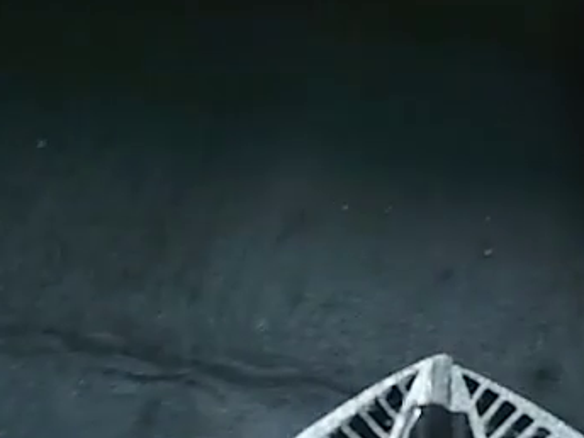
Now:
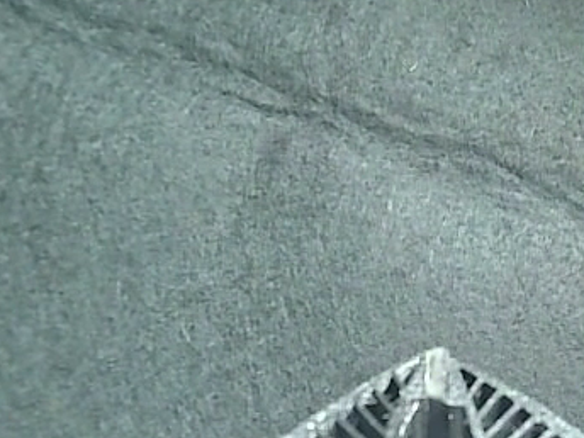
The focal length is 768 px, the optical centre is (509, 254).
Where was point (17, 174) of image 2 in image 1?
out of view
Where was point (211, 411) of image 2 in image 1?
out of view
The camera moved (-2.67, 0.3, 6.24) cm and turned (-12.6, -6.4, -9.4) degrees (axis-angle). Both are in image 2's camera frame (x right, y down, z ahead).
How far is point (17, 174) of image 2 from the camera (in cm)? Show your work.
Same point in image 1: out of view, so can't triangulate
Estimated depth ≈ 16.6 cm
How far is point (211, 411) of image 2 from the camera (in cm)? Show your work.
Same point in image 1: out of view, so can't triangulate
Estimated depth ≈ 15.2 cm
